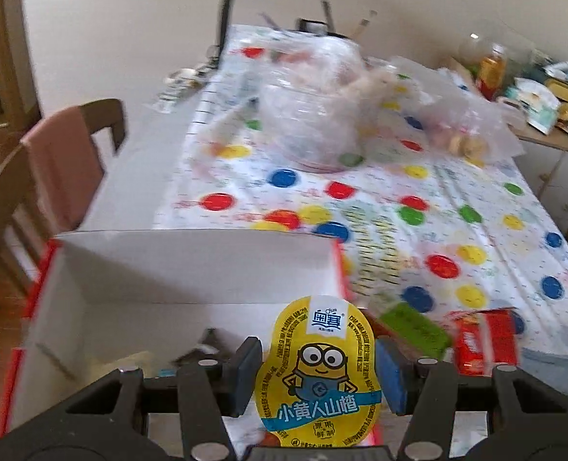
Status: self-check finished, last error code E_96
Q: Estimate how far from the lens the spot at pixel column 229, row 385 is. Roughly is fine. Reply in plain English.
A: The z-distance from the camera to the spot at pixel column 229, row 385 is 10 cm.
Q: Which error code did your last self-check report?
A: The last error code reported was E_96.
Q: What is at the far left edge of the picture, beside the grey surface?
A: It is a wooden chair with a pinkish cloth or cover over its back.
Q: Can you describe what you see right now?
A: I see a table with a colorful polka-dot cover holding an open white box with red edges, plastic bags and some small packages, with a wooden chair to the left and a black gripper bearing a round yellow cartoon sticker in front.
